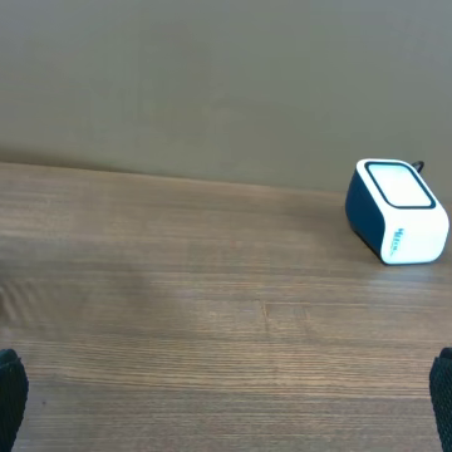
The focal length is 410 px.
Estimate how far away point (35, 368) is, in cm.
28.9
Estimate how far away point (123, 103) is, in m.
0.566
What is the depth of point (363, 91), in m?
0.571
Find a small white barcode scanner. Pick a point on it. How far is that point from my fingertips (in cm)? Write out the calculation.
Where the fingertips would meet: pixel (226, 371), depth ≈ 9.5 cm
Small white barcode scanner: pixel (396, 211), depth ≈ 45.8 cm
Forward = object depth - fingertip depth = 45.8 - 9.5 = 36.3 cm
Right of the fingertips ≈ 18.7 cm
Down from the fingertips ≈ -5.1 cm
Distance = √(forward² + right² + down²) = √(36.3² + 18.7² + (-5.1)²) = 41.2 cm
